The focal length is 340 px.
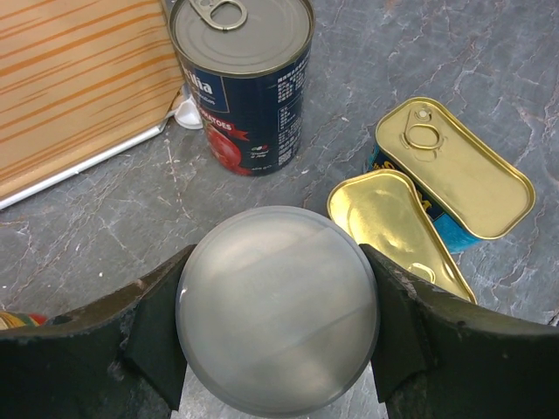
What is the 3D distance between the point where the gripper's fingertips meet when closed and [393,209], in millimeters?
83

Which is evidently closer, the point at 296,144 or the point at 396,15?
the point at 296,144

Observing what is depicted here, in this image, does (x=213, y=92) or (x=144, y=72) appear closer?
(x=213, y=92)

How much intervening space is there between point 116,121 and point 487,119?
29.1 cm

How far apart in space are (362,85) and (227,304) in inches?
9.66

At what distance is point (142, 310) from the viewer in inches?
3.51

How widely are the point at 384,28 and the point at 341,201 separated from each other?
0.703 feet

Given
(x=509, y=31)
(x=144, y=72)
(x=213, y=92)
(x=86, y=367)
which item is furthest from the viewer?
(x=509, y=31)

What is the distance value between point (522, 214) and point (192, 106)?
0.234 meters

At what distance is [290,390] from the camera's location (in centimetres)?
10.2

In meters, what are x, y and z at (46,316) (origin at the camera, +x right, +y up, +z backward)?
(-0.154, -0.069, -0.217)

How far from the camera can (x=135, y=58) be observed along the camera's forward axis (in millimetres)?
207

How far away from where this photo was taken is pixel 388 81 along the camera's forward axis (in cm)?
29.4

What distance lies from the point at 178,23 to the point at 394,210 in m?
0.154

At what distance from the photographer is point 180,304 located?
111 millimetres

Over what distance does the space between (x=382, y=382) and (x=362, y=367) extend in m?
0.016

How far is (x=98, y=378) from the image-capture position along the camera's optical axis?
0.069m

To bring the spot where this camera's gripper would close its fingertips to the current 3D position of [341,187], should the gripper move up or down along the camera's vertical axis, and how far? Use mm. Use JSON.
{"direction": "up", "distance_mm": 32}

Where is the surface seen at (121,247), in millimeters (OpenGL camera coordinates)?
(-113, -27, -235)

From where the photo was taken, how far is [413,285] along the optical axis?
0.096 m

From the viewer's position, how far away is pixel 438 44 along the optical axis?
0.312 metres

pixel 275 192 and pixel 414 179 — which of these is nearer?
pixel 414 179

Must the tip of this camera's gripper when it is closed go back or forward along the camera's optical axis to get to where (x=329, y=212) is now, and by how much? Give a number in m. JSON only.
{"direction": "forward", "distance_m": 0.045}

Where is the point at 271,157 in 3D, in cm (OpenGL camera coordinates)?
(-1.0, 3.5, -23.5)

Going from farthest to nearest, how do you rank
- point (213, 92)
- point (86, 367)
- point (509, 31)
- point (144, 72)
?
point (509, 31)
point (144, 72)
point (213, 92)
point (86, 367)

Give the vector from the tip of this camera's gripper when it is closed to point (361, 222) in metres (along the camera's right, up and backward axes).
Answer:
(0.046, 0.012, -0.044)

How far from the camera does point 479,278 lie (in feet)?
0.761
